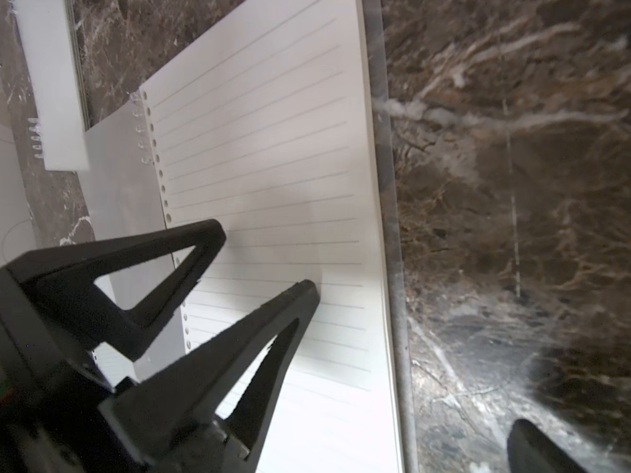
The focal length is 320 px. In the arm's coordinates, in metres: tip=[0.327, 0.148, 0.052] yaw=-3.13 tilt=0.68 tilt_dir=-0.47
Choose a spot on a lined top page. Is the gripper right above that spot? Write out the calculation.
Lined top page: at (258, 104)
Spot straight below the gripper: (426, 377)
Offset right in the image ≈ -0.095 m
Offset up in the image ≈ 0.110 m
Image right, in the arm's axes = (cos(yaw), sin(yaw)) = (cos(-3.13), sin(-3.13)) = (-1.000, -0.012)
Image up, in the arm's axes = (-sin(yaw), cos(yaw)) = (0.012, -1.000)
Move = offset right * image right + offset up * image up = -0.095 * (-1.000, -0.012) + 0.110 * (0.012, -1.000) = (0.096, -0.109) m
Goal = tip + move = (0.327, 0.148) + (0.096, -0.109) = (0.423, 0.039) m
Length of the move = sqrt(0.096^2 + (-0.109)^2) = 0.145 m
Lined up (within 0.02 m)? 0.145 >= 0.02, so no
